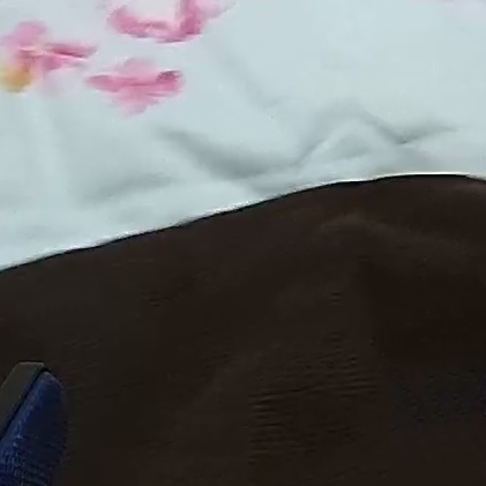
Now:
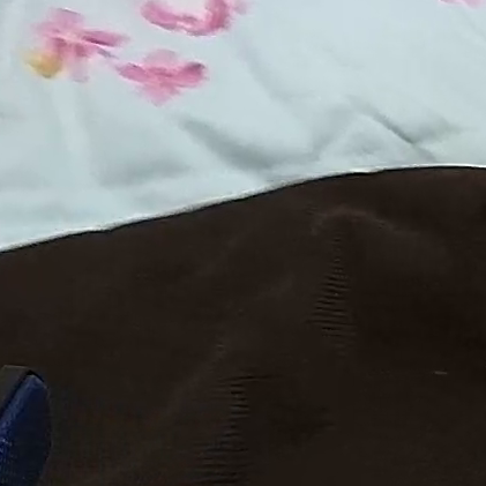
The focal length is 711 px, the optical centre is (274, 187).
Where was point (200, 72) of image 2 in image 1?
[175, 79]
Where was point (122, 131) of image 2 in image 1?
[99, 144]
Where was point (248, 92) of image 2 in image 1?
[228, 99]
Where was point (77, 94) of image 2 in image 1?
[49, 107]
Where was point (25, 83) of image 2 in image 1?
out of view
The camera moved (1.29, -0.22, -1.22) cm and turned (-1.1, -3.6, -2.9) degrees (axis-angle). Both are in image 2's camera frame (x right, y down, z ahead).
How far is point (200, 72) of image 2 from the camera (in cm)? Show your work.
In image 1: (175, 79)
Lens distortion: small
Corrected for the turn = (175, 79) rotated by (1.1, 3.6, 2.9) degrees = (226, 62)
Parallax in x = 226 - 200 = 26 px
Pixels from centre = 226 - 274 = -48 px
Depth = (focal length × move right - pixels from centre × move ahead) / parallax = (711 × 1.29 - (-48) × (-1.22)) / 26 = (917.19 - 58.56) / 26 = 858.63 / 26 = 33.0 cm
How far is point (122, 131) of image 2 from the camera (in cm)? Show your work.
In image 1: (99, 144)
Lens distortion: small
Corrected for the turn = (99, 144) rotated by (1.1, 3.6, 2.9) degrees = (148, 123)
Parallax in x = 148 - 122 = 26 px
Pixels from centre = 148 - 274 = -126 px
Depth = (focal length × move right - pixels from centre × move ahead) / parallax = (711 × 1.29 - (-126) × (-1.22)) / 26 = (917.19 - 153.72) / 26 = 763.47 / 26 = 29.4 cm
